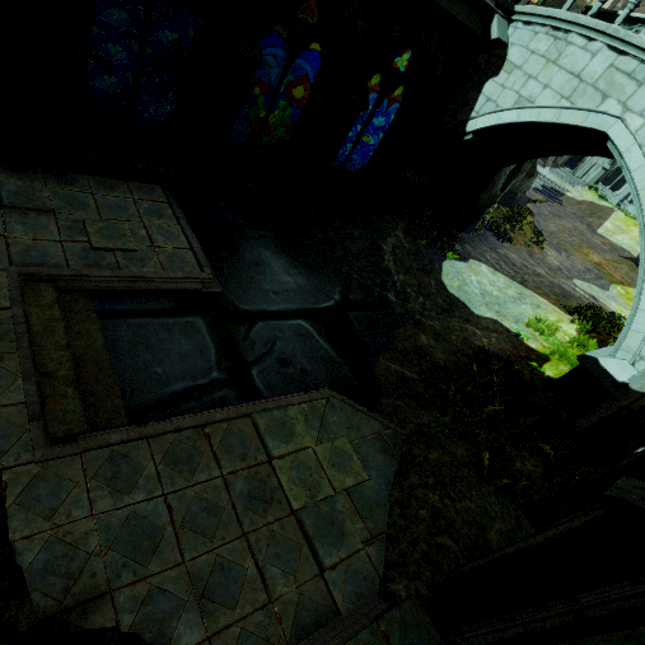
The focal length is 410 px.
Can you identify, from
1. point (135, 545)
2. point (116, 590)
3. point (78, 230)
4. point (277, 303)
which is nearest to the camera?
point (116, 590)

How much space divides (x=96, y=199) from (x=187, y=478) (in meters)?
6.11

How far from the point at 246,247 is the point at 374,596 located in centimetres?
769

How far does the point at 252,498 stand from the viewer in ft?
17.7

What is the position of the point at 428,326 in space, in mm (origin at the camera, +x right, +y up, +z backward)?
(2897, -120, -11595)

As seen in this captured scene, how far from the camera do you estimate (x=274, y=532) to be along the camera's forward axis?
17.0 ft

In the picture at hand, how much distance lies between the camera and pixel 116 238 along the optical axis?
7431 millimetres

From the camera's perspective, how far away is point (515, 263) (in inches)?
742

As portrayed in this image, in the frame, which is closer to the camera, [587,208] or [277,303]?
[277,303]

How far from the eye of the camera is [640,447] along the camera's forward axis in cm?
934

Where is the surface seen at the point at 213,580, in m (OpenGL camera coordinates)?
(-1.26, -2.97, -4.48)

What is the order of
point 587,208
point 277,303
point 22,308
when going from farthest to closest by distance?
point 587,208, point 277,303, point 22,308

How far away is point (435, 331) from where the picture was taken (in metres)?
11.5

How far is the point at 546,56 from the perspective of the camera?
35.1 feet

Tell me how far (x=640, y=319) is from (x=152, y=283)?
10.3 meters

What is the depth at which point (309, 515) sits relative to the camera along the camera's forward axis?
5563 millimetres

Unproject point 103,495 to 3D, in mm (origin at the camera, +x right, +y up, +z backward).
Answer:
(-2557, -2017, -4491)

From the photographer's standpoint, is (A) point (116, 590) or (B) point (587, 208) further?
(B) point (587, 208)

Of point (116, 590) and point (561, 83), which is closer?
point (116, 590)

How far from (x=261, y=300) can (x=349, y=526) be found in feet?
16.1

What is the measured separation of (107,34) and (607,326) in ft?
69.8

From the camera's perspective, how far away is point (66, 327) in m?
5.92

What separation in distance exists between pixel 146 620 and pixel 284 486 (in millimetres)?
2285
